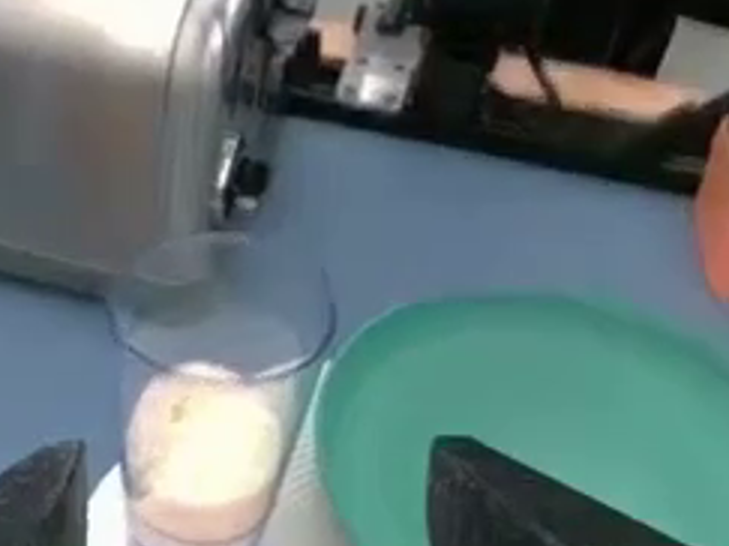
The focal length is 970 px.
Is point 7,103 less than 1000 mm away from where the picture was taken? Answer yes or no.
yes
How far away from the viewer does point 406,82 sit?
792 mm
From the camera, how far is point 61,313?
547 mm
